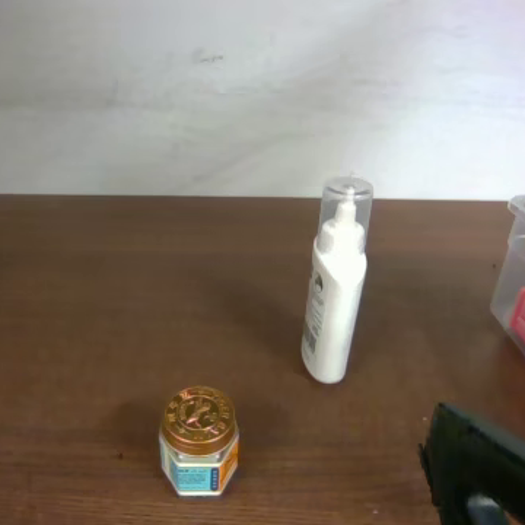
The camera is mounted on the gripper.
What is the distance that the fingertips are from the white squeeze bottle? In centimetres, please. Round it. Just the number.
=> 22
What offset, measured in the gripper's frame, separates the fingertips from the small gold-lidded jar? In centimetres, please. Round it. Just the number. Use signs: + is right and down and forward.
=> 0, 12, 11
